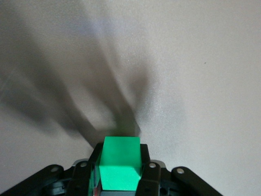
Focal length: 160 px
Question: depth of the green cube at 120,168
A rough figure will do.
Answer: around 12 cm

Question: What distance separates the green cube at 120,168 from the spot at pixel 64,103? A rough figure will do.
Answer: around 7 cm

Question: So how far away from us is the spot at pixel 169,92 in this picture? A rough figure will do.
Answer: around 14 cm

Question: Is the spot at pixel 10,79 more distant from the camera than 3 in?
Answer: yes

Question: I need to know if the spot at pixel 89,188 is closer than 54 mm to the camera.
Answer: no

